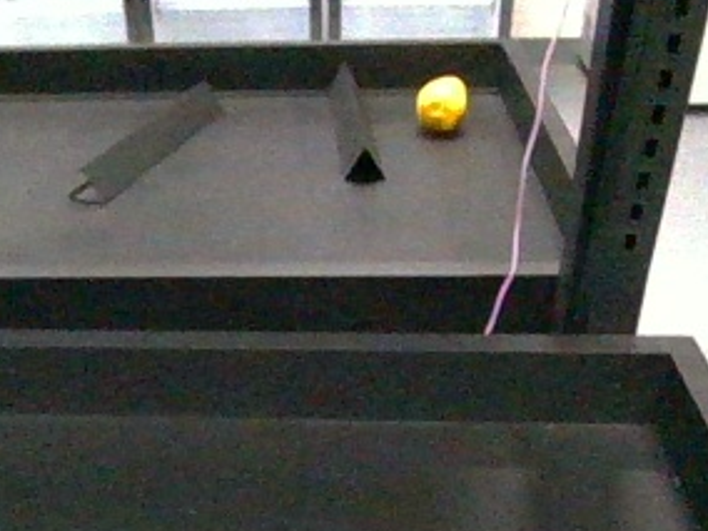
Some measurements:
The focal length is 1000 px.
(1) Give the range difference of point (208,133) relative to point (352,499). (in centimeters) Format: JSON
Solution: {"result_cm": 66.5}
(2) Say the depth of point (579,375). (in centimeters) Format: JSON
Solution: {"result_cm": 80.5}
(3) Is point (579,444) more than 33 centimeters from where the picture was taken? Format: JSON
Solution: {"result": true}
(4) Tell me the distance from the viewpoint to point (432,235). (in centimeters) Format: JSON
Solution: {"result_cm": 109.9}
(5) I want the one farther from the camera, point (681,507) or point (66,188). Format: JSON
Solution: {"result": "point (66,188)"}
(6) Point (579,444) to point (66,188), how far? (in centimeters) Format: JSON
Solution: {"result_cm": 72.0}
